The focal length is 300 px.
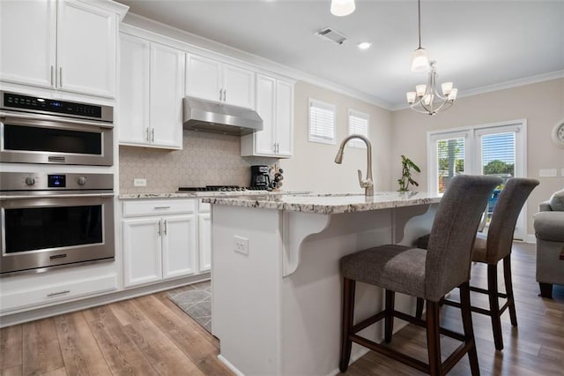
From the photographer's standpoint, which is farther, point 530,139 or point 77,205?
point 530,139

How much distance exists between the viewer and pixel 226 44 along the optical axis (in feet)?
12.4

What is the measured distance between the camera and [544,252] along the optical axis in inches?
104

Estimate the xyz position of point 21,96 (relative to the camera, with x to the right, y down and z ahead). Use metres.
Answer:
(-1.88, -0.66, 2.18)

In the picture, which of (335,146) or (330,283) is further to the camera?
(335,146)

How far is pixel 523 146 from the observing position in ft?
16.6

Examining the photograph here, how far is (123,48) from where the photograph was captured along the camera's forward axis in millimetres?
2859

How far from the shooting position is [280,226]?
1307mm

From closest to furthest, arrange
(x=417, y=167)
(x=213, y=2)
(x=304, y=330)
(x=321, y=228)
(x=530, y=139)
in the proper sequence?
(x=321, y=228) < (x=304, y=330) < (x=213, y=2) < (x=530, y=139) < (x=417, y=167)

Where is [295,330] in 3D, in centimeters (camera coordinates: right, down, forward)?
(6, 66, 139)

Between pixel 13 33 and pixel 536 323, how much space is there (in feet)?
14.0

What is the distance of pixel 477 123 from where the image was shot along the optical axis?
219 inches

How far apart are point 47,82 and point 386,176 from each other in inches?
240

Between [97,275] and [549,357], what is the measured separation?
3177mm

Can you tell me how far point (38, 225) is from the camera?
2256 millimetres

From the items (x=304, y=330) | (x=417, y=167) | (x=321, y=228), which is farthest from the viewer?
(x=417, y=167)

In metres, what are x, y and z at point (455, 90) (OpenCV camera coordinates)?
(2.15, -1.21, 3.74)

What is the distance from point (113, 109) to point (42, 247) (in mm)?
1218

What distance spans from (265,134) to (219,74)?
0.93 metres

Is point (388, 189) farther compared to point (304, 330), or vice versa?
point (388, 189)

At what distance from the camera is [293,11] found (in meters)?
3.05

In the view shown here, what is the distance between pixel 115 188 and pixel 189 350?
1.51 m

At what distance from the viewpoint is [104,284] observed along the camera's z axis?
2.54 m
